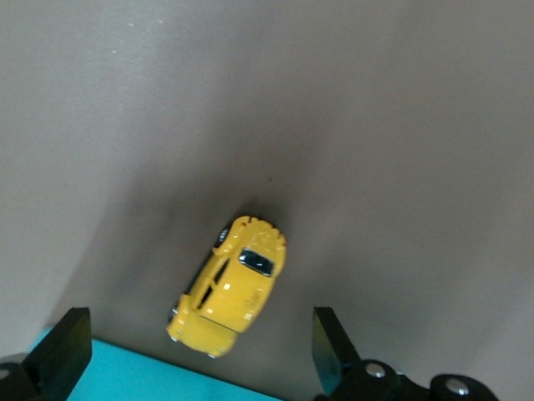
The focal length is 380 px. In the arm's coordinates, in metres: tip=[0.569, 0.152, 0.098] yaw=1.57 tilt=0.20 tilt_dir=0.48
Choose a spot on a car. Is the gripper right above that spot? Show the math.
Car: at (231, 284)
Spot straight below the gripper: (197, 226)
Gap right in the picture ≈ 0.018 m
Gap up in the picture ≈ -0.023 m
Picture right, in the arm's axes = (cos(yaw), sin(yaw)) = (cos(1.57), sin(1.57)) = (0.001, 1.000)
Picture up, in the arm's axes = (-sin(yaw), cos(yaw)) = (-1.000, 0.001)
Move = gap right × picture right + gap up × picture up = 0.018 × (0.001, 1.000) + (-0.023) × (-1.000, 0.001) = (0.023, 0.018) m
New position = tip + move = (0.569, 0.152) + (0.023, 0.018) = (0.592, 0.170) m
Length of the move = √(0.023² + 0.018²) = 0.029 m
Lined up (within 0.02 m)? 0.029 ≥ 0.02, so no
